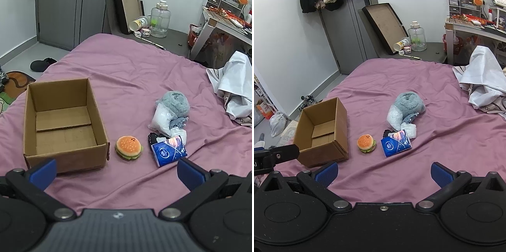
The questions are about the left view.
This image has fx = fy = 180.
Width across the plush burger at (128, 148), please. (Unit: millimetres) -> 61 millimetres
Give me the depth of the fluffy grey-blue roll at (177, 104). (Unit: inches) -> 17.7 inches
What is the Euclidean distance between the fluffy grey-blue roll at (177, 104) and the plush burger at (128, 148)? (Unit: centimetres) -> 16.9 centimetres
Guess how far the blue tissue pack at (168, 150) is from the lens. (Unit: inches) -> 15.3 inches
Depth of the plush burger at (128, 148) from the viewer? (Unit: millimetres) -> 397 millimetres
